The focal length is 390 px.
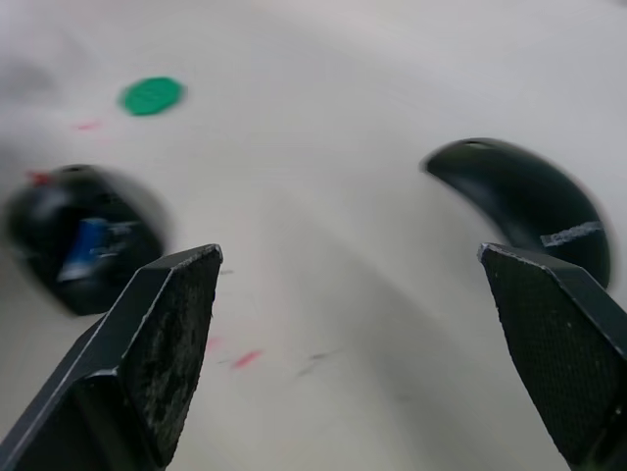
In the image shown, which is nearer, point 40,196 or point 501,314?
point 501,314

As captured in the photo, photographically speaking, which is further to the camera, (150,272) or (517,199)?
(517,199)

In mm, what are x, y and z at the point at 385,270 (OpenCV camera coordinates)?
(36, 19, 182)

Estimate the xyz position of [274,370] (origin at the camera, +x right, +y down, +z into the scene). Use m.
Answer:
(-0.015, 0.058, 0.158)

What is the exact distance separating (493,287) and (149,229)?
0.169 m

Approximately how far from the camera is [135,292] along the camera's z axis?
0.065 metres

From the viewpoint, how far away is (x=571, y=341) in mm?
65

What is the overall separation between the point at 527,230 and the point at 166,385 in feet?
0.568

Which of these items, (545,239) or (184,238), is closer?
(545,239)

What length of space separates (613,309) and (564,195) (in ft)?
0.441

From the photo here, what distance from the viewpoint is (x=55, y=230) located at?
7.68 inches

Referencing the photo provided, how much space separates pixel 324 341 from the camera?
0.544ft

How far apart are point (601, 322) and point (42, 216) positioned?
0.777 ft

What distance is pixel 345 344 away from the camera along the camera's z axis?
16.3 cm

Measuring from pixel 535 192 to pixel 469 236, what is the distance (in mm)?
37

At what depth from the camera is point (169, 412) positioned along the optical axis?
65 mm

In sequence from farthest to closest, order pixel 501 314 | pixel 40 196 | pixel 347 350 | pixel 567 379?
pixel 40 196
pixel 347 350
pixel 501 314
pixel 567 379

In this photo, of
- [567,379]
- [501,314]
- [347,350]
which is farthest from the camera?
[347,350]

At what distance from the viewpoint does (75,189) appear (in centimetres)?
20.7

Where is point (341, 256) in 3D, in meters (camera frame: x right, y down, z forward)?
(0.015, 0.013, 0.191)

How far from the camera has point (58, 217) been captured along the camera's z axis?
198 millimetres

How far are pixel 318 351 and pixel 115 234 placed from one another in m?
0.117

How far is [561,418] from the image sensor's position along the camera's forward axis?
6.7 cm
